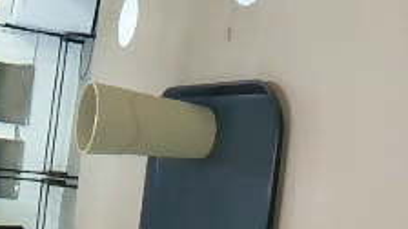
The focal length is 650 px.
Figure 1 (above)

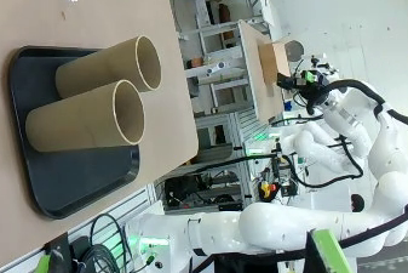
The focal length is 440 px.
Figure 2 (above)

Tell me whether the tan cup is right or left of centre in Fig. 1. left
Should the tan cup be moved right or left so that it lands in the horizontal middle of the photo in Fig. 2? right
